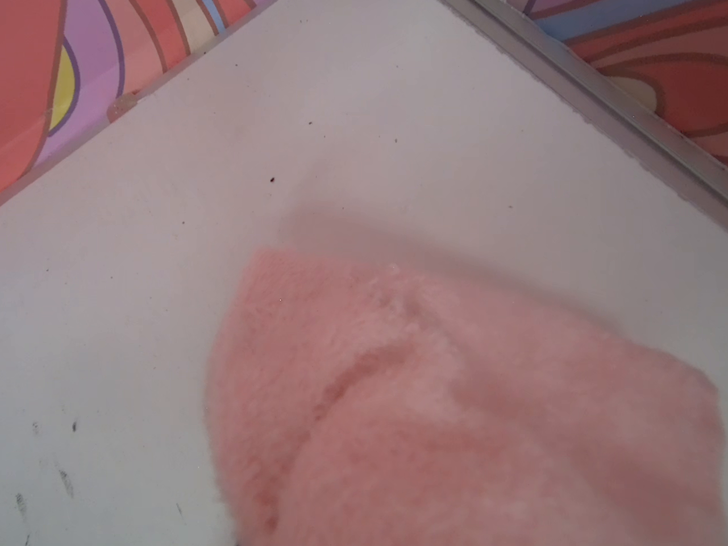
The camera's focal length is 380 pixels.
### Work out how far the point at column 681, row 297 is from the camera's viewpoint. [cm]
16.0

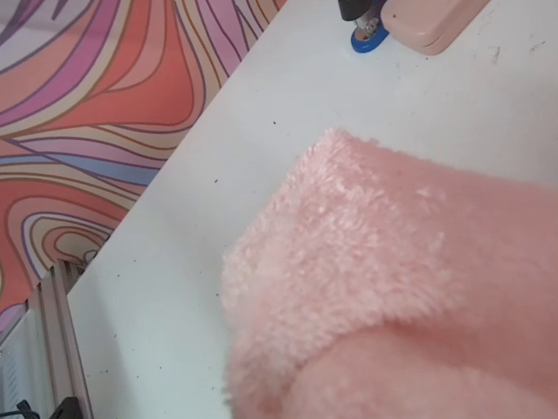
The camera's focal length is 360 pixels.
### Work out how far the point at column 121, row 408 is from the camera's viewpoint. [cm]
38.8

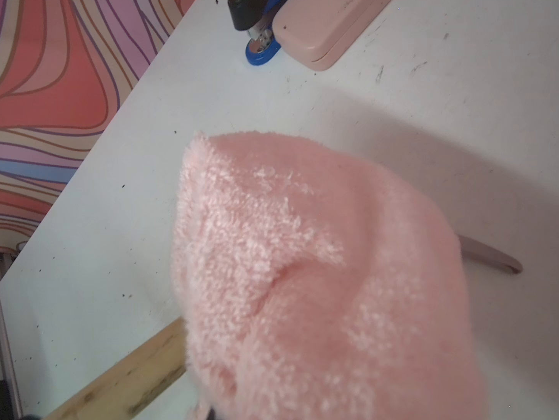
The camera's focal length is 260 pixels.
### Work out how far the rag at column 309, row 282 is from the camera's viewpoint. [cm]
6.4

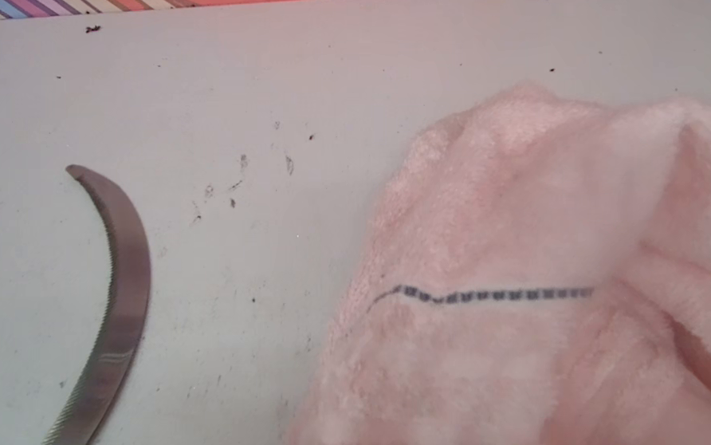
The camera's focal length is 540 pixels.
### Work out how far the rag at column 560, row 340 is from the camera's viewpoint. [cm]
12.8

